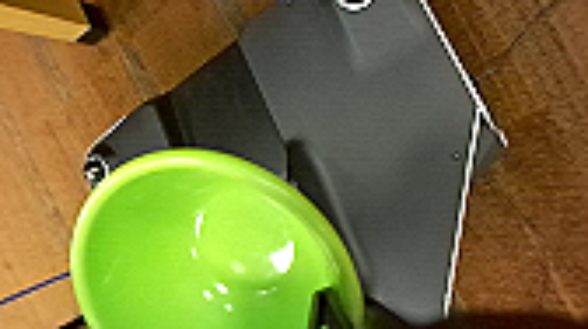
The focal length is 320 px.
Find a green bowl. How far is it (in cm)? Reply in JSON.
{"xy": [211, 239], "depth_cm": 15.7}
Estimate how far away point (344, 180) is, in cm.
40.4
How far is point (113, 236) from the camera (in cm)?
13.4
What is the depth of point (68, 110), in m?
0.986
